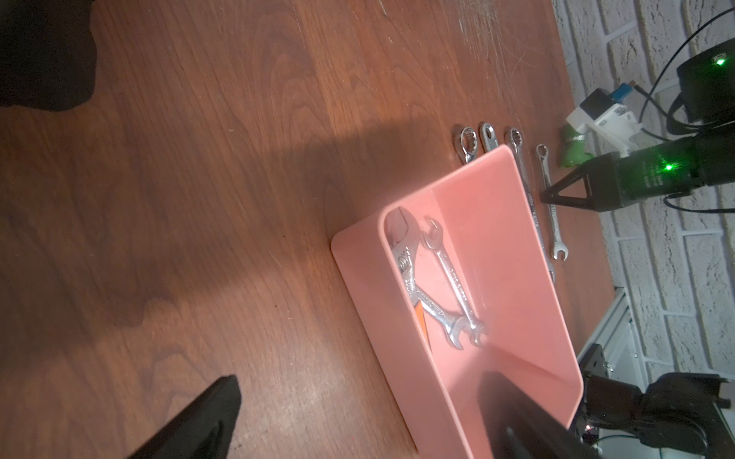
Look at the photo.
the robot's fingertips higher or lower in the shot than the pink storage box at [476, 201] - lower
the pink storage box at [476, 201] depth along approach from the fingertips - 6.9 inches
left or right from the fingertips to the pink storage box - right
